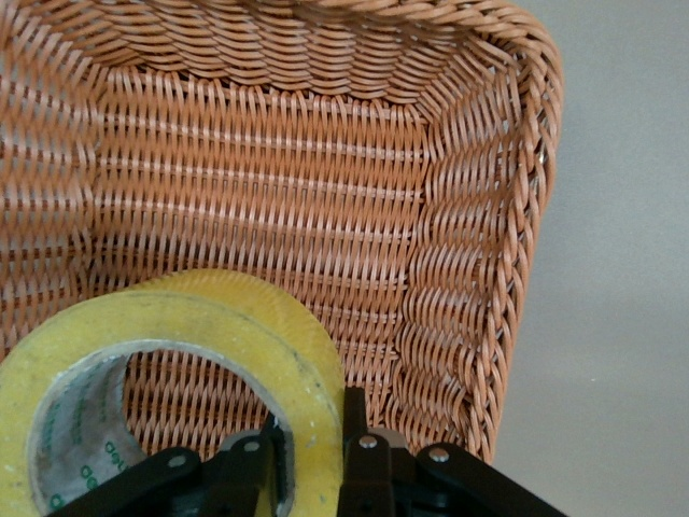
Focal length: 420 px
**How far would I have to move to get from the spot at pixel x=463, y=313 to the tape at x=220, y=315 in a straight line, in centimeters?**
12.0

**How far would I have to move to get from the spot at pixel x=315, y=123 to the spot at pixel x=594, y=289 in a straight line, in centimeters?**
19.1

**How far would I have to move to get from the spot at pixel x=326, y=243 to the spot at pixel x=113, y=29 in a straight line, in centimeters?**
14.0

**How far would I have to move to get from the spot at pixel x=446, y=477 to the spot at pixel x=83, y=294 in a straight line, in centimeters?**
20.4

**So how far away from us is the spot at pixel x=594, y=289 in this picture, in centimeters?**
25.0

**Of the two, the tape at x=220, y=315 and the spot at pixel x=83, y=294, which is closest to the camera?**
tape at x=220, y=315

